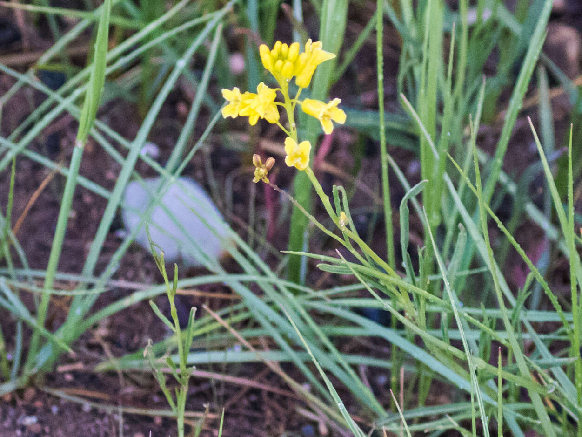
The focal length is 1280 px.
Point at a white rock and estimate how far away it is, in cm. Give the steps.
Location: (177, 221)
Endpoints: (124, 193), (227, 247)
Apparent span = √((227 − 124)² + (247 − 193)²) = 116 px
Actual span ≈ 5.0 cm
Depth = focal length × actual span ÷ apparent span = 1280 × 5.0 ÷ 116 = 55.2 cm
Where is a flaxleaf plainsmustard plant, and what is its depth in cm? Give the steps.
Location: (293, 143)
Endpoints: (262, 46), (386, 271)
Apparent span = √((386 − 262)² + (271 − 46)²) = 257 px
Actual span ≈ 7.8 cm
Depth = focal length × actual span ÷ apparent span = 1280 × 7.8 ÷ 257 = 38.8 cm
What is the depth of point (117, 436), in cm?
49.4
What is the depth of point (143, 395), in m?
0.51
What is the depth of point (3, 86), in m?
0.60
